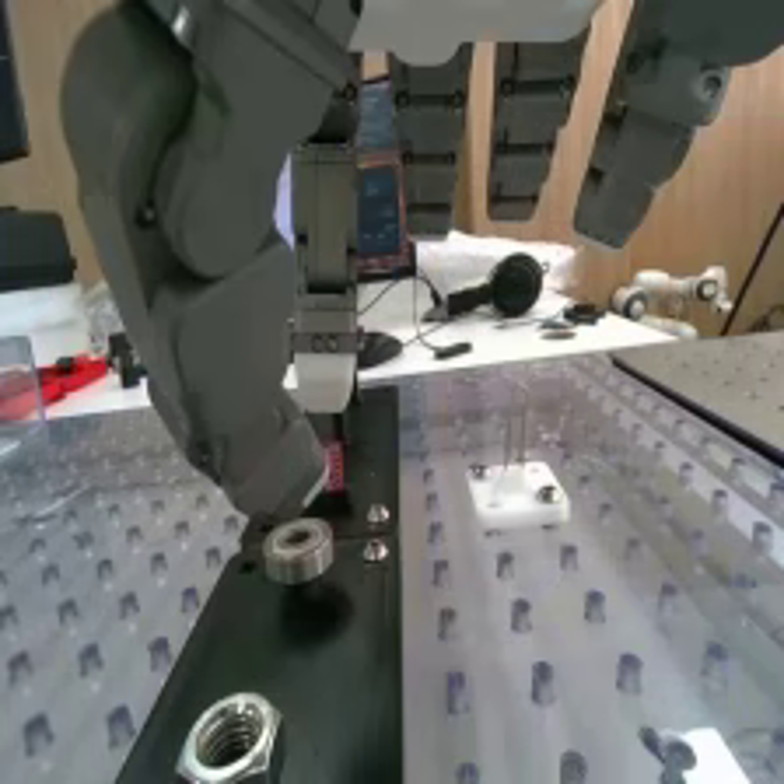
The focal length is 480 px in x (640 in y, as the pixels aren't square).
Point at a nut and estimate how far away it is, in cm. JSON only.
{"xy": [229, 740], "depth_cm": 10.2}
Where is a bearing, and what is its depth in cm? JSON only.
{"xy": [299, 551], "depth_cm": 15.5}
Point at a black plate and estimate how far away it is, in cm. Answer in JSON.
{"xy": [355, 684], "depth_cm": 12.9}
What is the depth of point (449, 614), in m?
0.161
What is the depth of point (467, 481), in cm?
24.1
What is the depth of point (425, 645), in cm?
15.0
